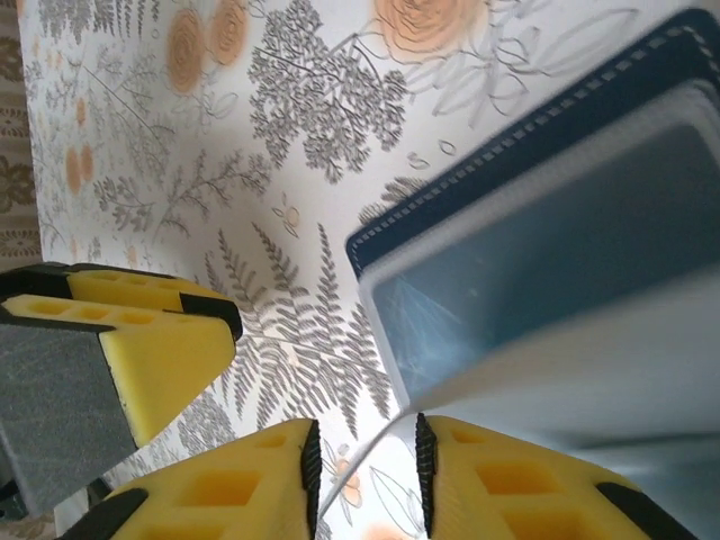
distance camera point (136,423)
121 mm
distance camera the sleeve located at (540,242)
104 mm
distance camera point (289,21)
161 mm
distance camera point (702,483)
86 mm
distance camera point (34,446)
116 mm
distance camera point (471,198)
116 mm
